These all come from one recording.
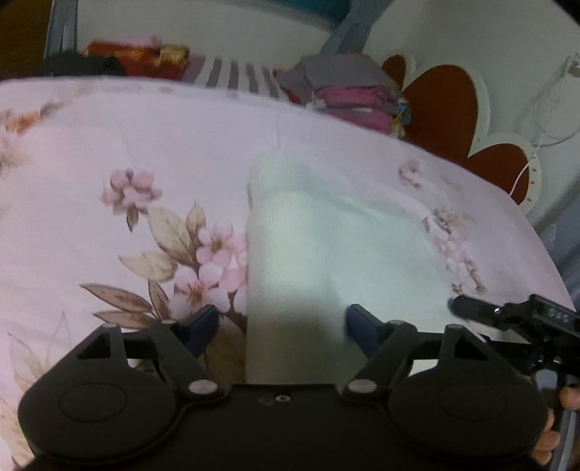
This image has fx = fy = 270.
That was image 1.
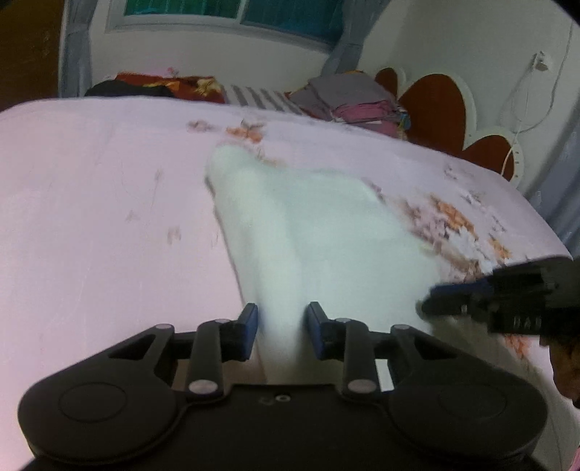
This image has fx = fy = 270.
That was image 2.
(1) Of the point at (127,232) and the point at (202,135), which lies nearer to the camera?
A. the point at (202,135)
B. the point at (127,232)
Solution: B
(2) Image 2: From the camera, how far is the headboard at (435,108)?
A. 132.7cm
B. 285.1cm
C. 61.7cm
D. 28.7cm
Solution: A
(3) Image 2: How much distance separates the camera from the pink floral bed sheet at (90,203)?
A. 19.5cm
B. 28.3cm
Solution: A
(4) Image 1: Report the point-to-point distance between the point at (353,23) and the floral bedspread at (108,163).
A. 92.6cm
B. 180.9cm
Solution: B
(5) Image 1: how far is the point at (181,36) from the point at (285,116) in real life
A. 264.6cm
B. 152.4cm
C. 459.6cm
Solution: B
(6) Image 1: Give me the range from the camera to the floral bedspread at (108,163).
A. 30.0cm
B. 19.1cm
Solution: B
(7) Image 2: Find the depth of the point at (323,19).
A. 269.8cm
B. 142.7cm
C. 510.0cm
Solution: B
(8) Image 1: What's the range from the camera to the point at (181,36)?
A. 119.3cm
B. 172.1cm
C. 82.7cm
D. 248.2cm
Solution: A
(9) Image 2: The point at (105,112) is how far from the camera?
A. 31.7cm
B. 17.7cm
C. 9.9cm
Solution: A
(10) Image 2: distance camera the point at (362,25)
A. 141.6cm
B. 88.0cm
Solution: A
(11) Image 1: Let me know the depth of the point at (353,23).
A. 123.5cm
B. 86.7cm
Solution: A
